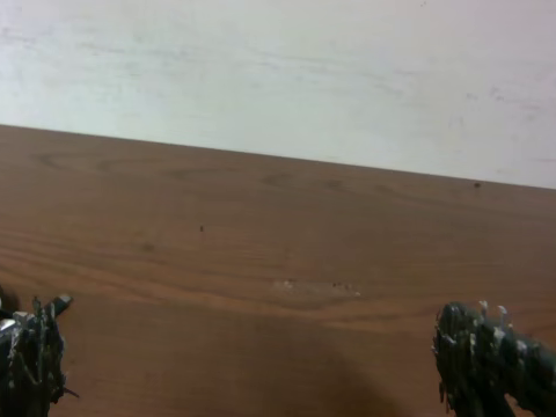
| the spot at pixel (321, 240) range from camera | 434 mm |
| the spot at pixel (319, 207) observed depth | 496 mm |
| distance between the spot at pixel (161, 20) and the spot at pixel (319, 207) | 346 mm |
